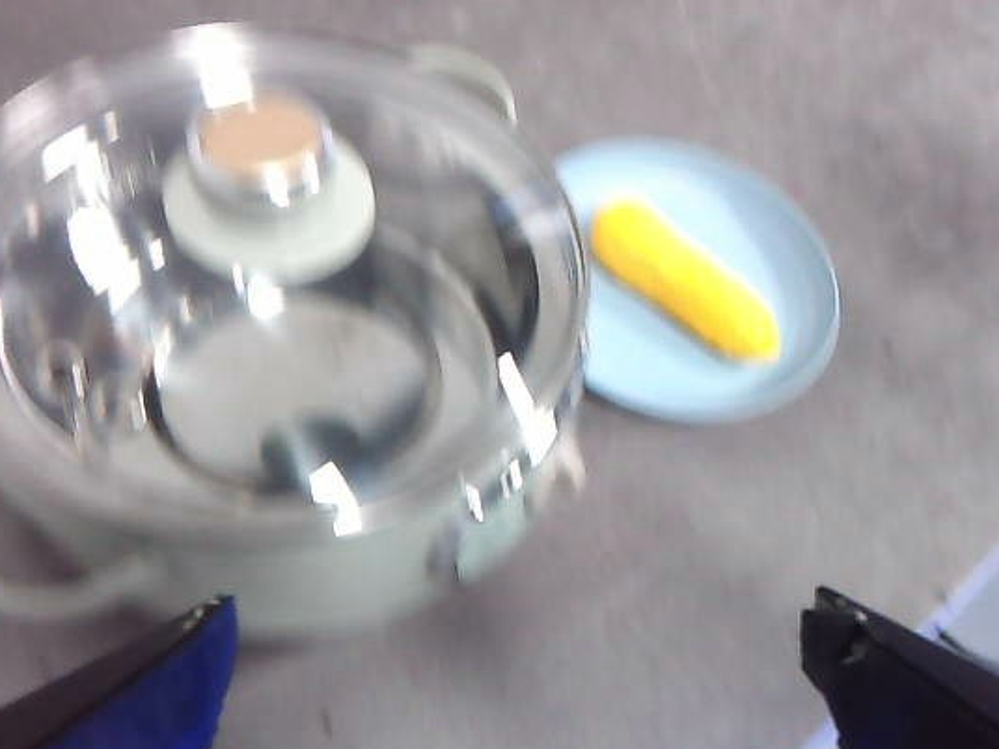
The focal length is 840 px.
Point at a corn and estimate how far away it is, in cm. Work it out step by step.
Location: (683, 280)
Edge pixels: (595, 212), (777, 357)
Size in the image = sqrt((777 - 595)^2 + (357 - 212)^2) = 233 px
Physical size ≈ 13.5 cm
Distance = focal length * physical size / size in the image = 840 * 13.5 / 233 = 48.7 cm
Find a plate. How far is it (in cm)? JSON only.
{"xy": [800, 343], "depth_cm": 49.0}
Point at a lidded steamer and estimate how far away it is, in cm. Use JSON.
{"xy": [252, 336], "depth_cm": 41.6}
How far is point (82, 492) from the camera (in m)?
0.270
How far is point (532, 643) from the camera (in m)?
0.405
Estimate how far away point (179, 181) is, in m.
0.294
